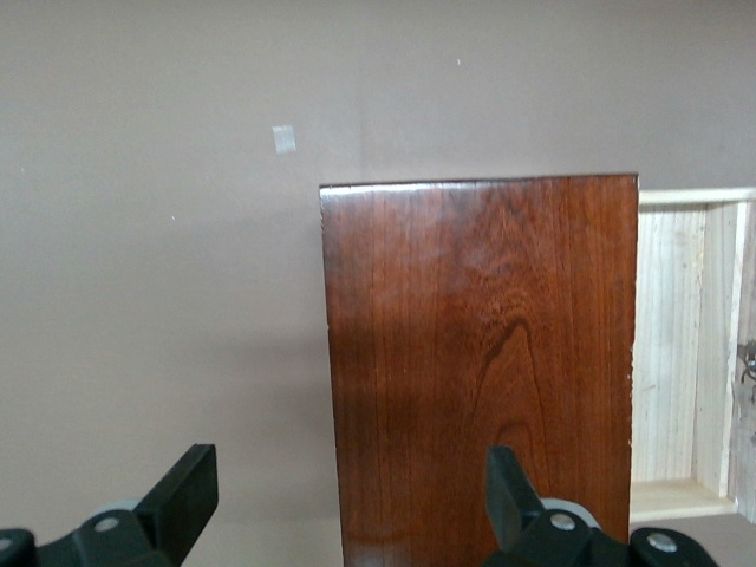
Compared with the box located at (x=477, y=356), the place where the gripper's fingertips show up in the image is lower.
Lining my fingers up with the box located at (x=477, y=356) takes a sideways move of 89 mm right.
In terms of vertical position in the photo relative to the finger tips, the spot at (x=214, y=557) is further down.
